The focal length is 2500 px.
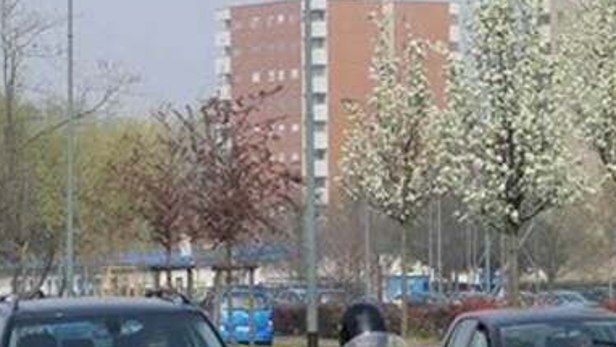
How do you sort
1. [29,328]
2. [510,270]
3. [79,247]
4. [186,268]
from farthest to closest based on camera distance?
[79,247], [186,268], [510,270], [29,328]

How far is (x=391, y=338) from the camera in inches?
431

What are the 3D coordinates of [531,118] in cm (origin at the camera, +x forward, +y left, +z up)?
(5067, -453, 111)

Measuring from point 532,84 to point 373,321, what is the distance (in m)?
40.3

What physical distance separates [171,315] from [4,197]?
180 feet

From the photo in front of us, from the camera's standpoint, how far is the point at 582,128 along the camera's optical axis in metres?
42.9

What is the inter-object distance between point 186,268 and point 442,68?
856 cm

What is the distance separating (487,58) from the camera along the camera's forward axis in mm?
51776

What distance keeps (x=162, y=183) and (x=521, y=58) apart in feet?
39.2

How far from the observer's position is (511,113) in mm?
51088

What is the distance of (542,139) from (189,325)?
114 feet

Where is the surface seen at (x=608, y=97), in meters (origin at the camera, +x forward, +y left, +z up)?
(41.22, -4.96, 1.25)

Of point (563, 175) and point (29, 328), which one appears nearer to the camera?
point (29, 328)

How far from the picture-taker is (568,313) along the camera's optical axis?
901 inches

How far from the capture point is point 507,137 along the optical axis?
51.0 meters

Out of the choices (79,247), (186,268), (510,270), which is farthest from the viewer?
(79,247)

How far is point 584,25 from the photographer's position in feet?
140

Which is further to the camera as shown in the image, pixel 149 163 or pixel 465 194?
pixel 149 163

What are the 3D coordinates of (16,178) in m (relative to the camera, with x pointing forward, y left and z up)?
(71.51, 8.28, -0.14)

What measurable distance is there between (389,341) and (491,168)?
40522mm

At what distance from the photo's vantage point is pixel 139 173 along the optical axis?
62.3 meters

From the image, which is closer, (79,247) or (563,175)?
(563,175)

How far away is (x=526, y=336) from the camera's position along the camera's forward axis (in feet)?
73.7
